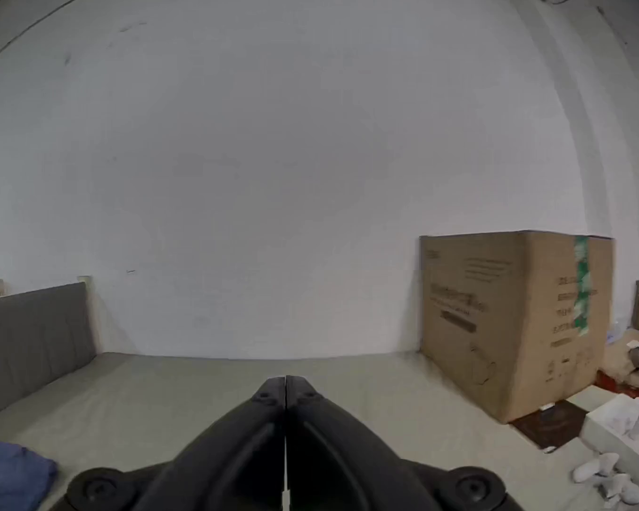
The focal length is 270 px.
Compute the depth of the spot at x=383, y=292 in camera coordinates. roughly 111.0 cm
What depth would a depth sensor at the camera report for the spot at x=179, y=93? roughly 98.6 cm
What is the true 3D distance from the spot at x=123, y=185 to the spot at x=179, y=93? roughly 50.7 cm
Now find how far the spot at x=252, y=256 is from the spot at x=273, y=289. roughly 15.8 cm
